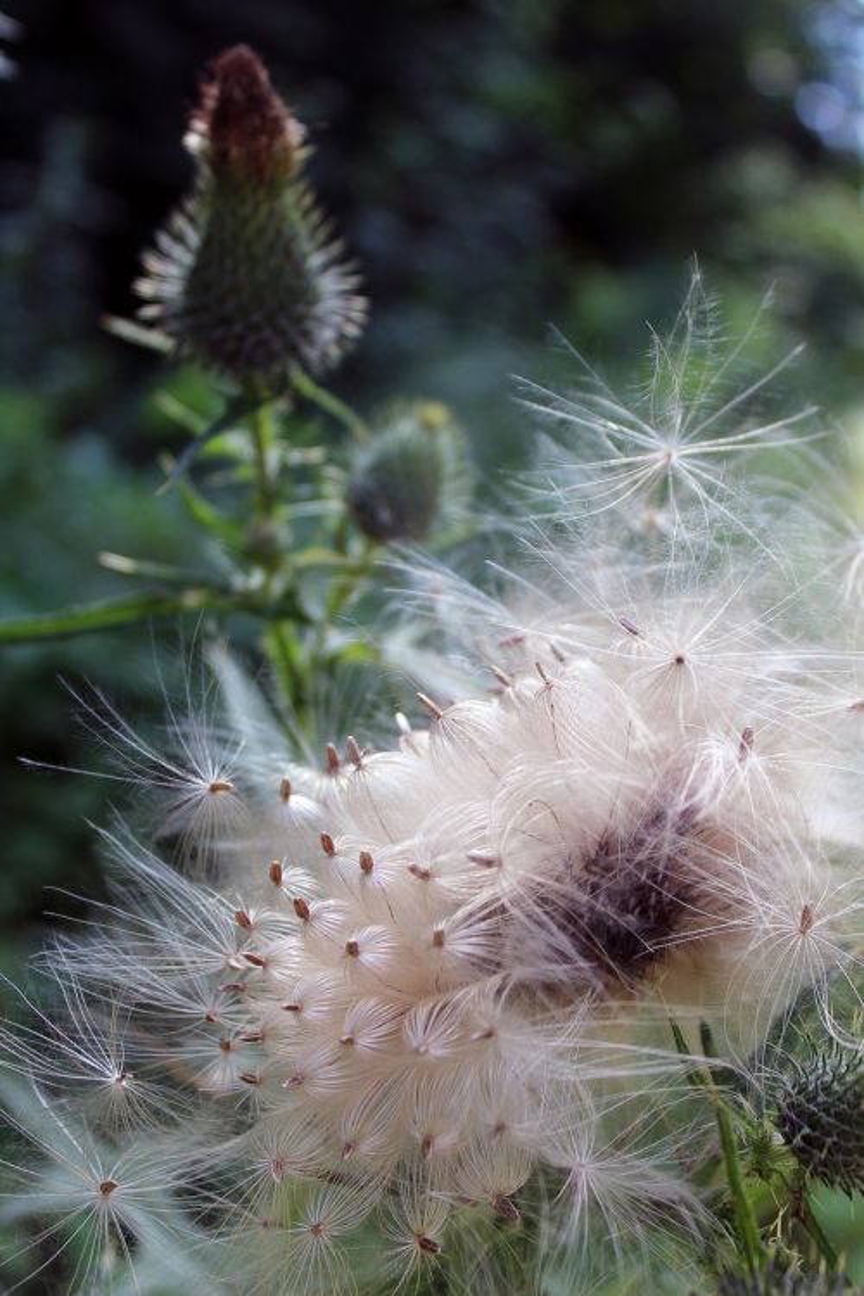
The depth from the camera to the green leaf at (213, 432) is twenty-six centimetres.
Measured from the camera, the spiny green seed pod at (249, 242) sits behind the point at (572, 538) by six centimetres.
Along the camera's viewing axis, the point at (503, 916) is twenty centimetres out.
